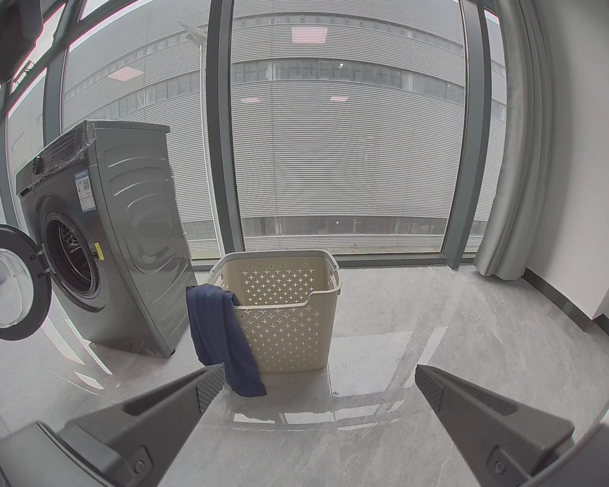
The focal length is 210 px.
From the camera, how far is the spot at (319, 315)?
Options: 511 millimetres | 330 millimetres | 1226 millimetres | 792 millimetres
511 millimetres
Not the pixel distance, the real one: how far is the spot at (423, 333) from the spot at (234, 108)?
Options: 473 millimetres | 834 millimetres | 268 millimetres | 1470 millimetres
1470 millimetres
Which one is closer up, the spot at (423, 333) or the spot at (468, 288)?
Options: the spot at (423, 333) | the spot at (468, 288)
the spot at (423, 333)
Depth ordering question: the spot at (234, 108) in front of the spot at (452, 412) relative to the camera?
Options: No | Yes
No
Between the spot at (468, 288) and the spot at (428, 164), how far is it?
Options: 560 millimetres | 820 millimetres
820 millimetres
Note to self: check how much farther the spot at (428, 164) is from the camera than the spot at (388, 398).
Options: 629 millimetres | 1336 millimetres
629 millimetres
